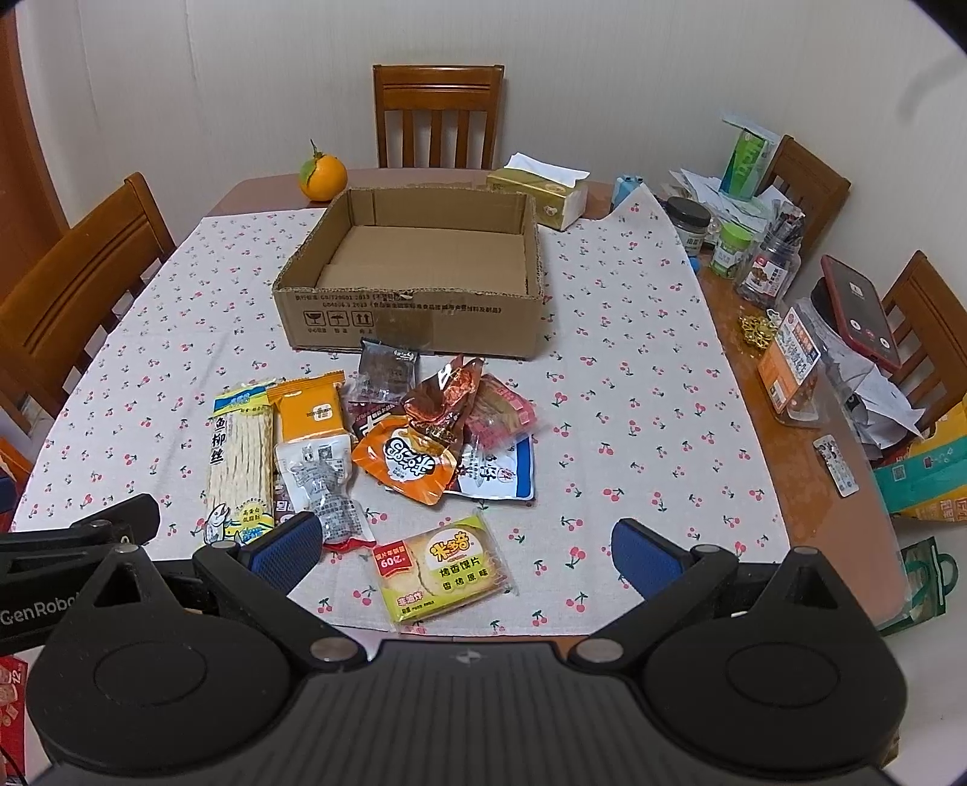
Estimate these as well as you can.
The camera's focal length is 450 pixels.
Along the image's vertical axis, the cardboard box at (417, 268) is displaced from the orange pouch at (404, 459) in this direction: up.
toward the cardboard box at (417, 268), the camera-relative depth direction for the orange pouch: farther
